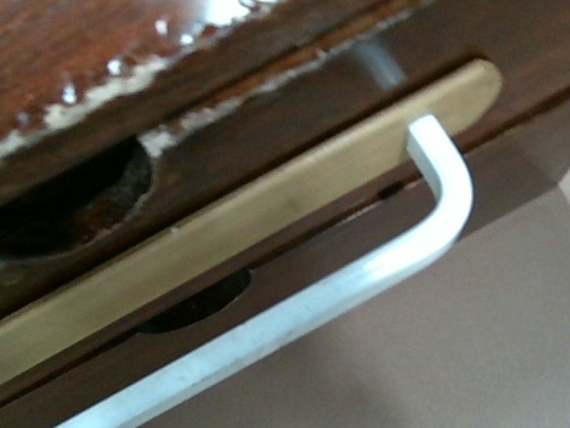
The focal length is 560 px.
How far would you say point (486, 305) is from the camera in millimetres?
270

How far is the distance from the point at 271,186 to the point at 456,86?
0.167ft

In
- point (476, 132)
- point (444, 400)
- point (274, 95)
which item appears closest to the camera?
point (274, 95)

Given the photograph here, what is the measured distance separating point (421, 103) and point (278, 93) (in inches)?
1.66

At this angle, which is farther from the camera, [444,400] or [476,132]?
[444,400]

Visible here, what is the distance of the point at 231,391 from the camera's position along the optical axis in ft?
0.914

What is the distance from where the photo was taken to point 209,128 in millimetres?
108

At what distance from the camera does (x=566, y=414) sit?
0.798ft

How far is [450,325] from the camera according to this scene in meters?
0.270

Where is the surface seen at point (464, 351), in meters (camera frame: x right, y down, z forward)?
(0.089, 0.068, 0.263)

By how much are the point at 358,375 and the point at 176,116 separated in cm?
20.0

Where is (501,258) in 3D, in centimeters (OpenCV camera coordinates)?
(11.1, 2.3, 27.7)

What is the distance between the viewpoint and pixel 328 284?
12.9cm

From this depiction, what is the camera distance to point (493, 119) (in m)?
0.170

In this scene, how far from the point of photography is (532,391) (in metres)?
0.250

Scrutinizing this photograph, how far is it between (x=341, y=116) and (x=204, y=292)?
84mm

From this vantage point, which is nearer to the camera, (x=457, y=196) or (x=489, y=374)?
(x=457, y=196)

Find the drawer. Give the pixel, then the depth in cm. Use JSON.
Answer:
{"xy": [192, 264], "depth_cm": 14.8}
